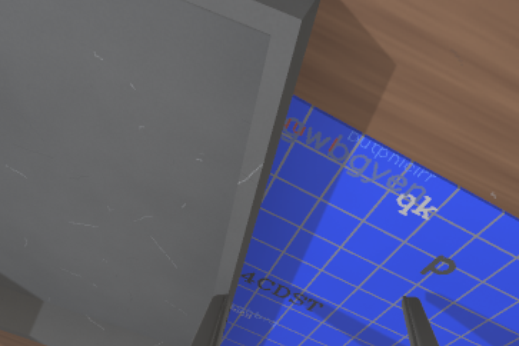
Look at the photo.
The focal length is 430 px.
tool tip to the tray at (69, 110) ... 4.0 inches.
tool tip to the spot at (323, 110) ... 2.6 inches.
